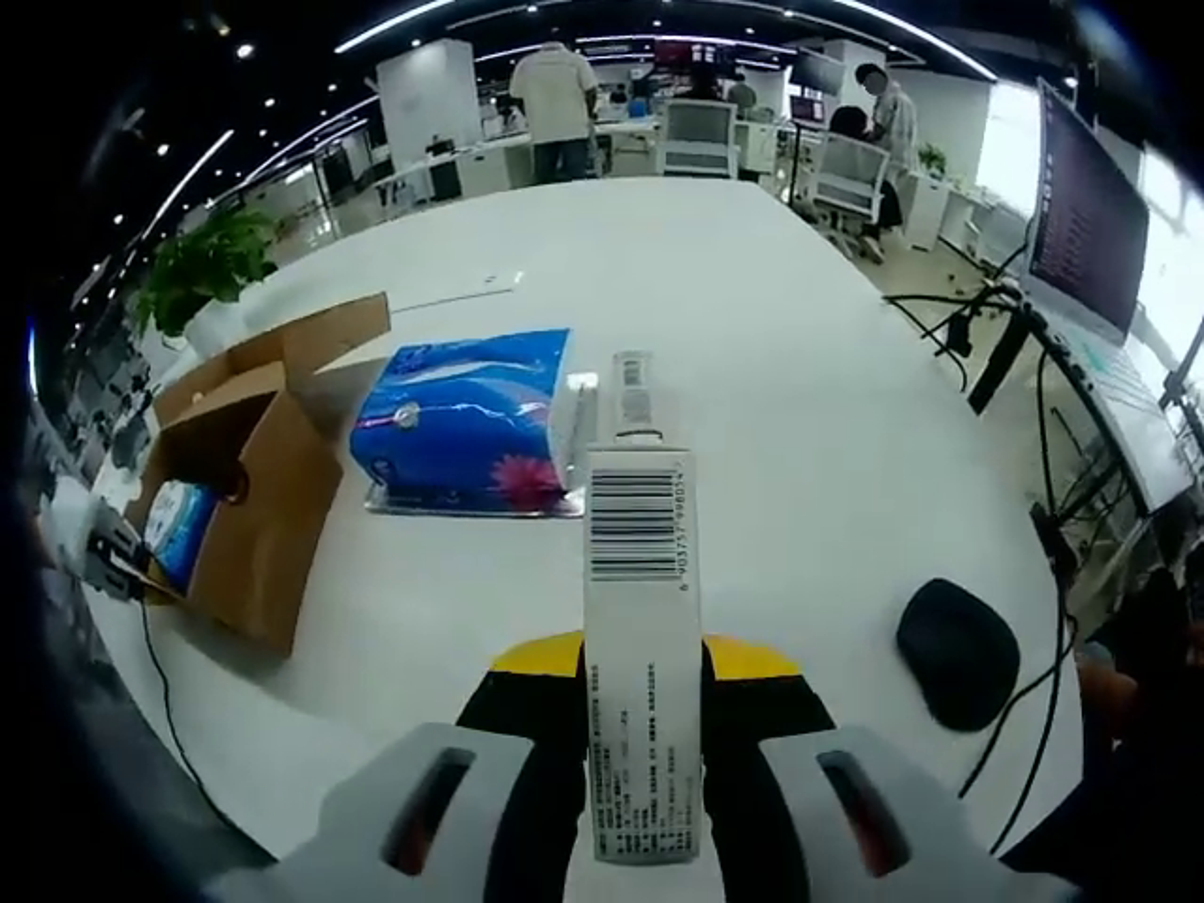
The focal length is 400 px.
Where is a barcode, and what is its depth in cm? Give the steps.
Pixel: (633, 527)
Endpoints: (634, 471), (634, 580)
Span in the image = 580 - 471 = 109 px
Real span ≈ 2.7 cm
Distance from the camera = focal length × real span / span in the image = 400 × 2.7 / 109 = 9.9 cm
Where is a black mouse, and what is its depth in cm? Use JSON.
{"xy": [937, 629], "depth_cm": 15.0}
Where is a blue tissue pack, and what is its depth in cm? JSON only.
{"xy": [461, 427], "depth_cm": 19.5}
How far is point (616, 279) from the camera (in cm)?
40.3
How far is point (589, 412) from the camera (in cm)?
27.1
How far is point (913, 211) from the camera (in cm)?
227.4
